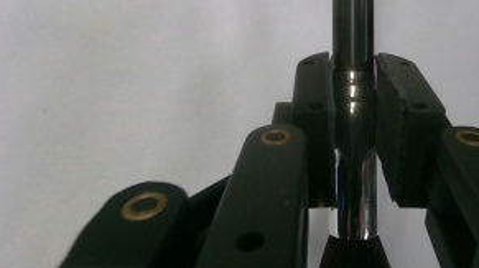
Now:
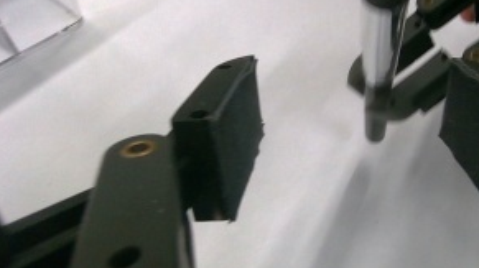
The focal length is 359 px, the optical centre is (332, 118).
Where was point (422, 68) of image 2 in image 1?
moved
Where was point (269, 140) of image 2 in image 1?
[281, 16]
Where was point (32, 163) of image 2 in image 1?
[17, 93]
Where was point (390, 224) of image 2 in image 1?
[441, 89]
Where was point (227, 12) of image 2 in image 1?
out of view
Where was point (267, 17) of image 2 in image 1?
out of view
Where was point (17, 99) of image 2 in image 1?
out of view
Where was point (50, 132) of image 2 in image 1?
[23, 53]
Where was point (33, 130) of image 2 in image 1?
[3, 54]
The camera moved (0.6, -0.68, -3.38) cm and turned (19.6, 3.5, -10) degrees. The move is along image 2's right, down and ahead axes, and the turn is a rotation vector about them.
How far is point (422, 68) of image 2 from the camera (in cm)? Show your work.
Same point in image 1: it moved, so can't triangulate
Depth by eye ≈ 14.7 cm
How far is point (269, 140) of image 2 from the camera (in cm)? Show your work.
Same point in image 1: (281, 16)
Lens distortion: small
Without the rotation = (281, 16) rotated by (-19.6, -3.5, 10) degrees = (268, 132)
Shift in y = 132 - 140 = -8 px, too small to triangulate
Depth by eye ≈ 21.5 cm
